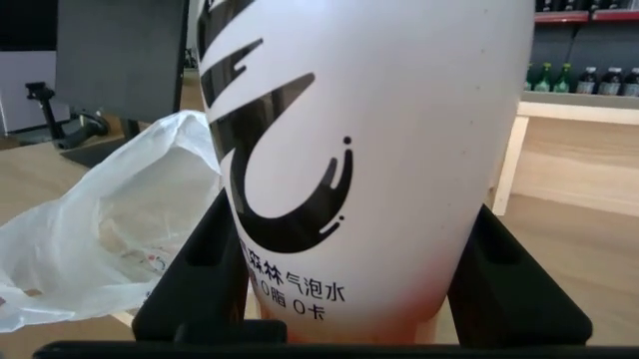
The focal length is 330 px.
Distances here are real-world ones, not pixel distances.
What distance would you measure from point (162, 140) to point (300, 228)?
1.569ft

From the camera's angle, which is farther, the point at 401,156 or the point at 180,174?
the point at 180,174

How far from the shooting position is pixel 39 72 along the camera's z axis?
3.298 ft

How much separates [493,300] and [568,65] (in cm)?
217.8

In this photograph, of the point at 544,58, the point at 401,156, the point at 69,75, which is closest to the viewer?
the point at 401,156

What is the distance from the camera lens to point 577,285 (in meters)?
0.359

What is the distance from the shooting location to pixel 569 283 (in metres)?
0.361

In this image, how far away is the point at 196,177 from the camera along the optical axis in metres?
0.540

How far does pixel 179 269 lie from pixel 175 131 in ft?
1.474

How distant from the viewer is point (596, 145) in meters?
0.487

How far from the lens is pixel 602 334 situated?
0.298 metres

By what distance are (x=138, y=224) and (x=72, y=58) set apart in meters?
0.593

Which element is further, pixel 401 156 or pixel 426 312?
pixel 426 312

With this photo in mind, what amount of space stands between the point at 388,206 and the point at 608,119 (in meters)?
0.502

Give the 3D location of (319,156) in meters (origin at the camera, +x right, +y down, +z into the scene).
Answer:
(0.000, -0.004, 0.061)

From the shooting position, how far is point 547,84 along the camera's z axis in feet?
5.615

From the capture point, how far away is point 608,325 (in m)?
0.308

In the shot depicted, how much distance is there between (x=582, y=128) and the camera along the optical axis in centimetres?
48.5

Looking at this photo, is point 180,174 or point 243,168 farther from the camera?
point 180,174

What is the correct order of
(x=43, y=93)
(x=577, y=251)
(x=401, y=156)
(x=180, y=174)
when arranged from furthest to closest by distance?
(x=43, y=93)
(x=180, y=174)
(x=577, y=251)
(x=401, y=156)

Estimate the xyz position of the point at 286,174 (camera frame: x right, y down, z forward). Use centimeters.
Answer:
(-0.6, -0.1, 6.4)

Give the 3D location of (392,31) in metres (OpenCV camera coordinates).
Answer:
(0.012, -0.023, 0.050)
